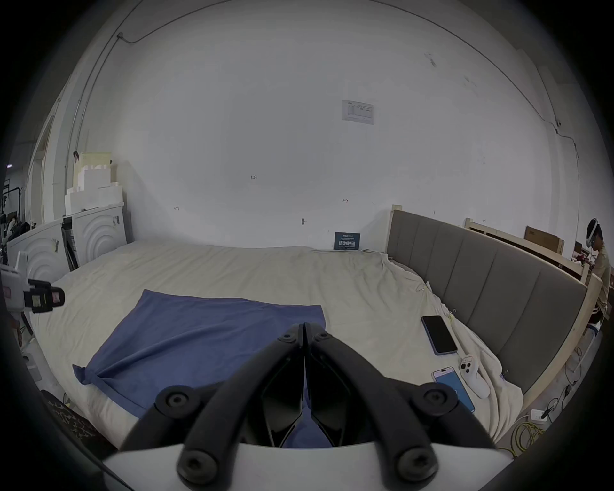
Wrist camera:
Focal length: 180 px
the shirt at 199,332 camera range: 41cm
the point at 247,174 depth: 110cm
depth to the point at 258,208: 117cm
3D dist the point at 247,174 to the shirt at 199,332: 100cm
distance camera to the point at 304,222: 120cm
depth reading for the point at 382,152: 107cm
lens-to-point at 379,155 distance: 107cm
